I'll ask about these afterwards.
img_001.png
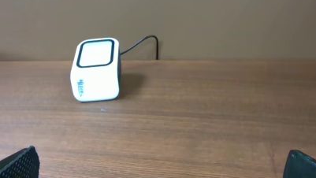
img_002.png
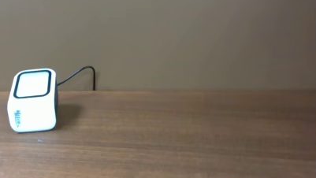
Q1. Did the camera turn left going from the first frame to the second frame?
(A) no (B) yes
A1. (A) no

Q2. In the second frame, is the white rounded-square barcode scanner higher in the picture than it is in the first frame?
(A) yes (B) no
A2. (B) no

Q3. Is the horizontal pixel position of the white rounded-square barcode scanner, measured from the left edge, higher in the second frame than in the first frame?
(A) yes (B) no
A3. (B) no

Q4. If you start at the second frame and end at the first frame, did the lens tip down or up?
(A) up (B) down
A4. (B) down

